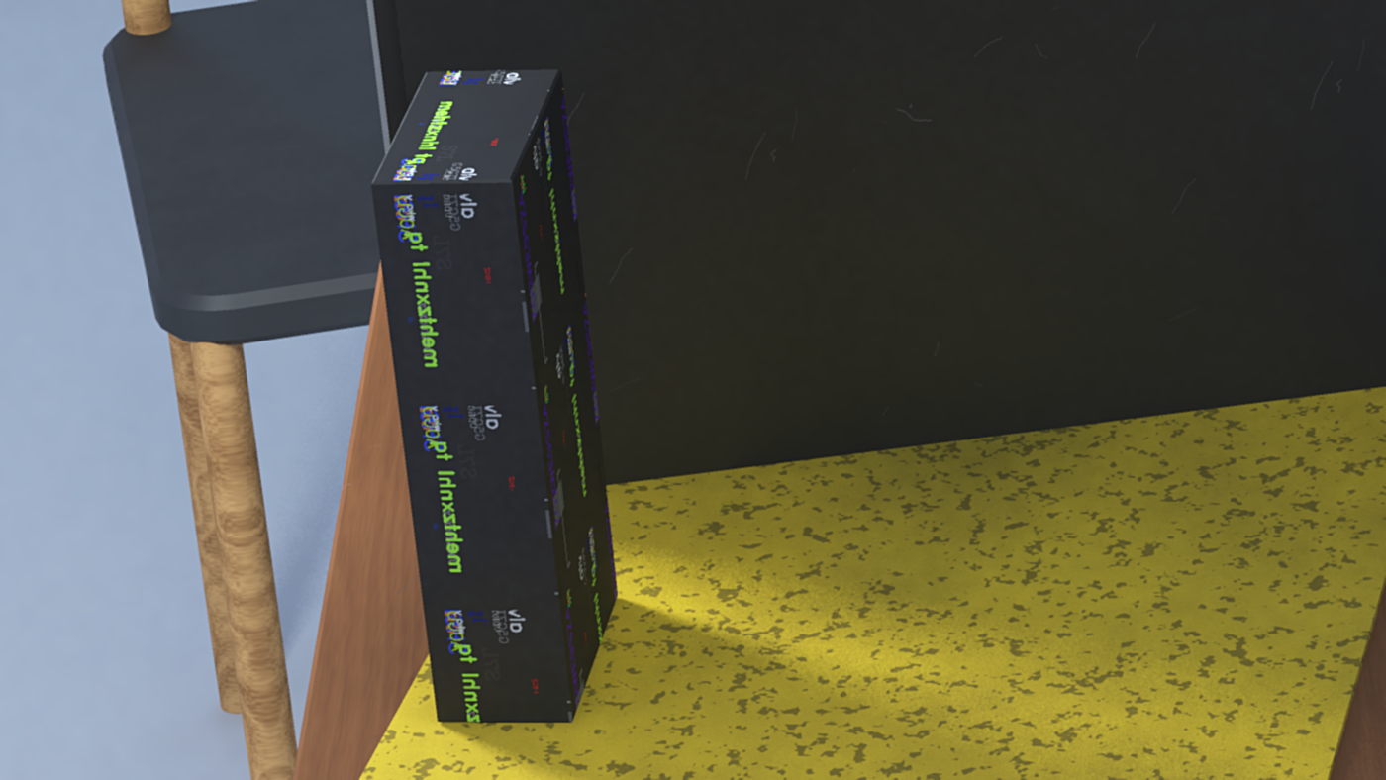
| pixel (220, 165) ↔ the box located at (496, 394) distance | 1.66 metres. |
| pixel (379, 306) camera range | 2.14 metres. |
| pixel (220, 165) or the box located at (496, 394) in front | The box located at (496, 394). |
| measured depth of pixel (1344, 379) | 2.01 metres. |
